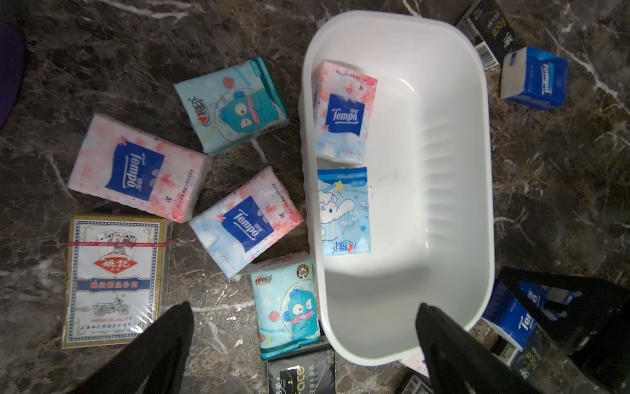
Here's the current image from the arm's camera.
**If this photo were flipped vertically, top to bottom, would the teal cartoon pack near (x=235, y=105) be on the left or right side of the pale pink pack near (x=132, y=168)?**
right

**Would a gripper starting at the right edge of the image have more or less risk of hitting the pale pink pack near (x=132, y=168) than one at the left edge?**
less

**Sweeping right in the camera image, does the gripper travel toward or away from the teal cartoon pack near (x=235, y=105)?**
away from

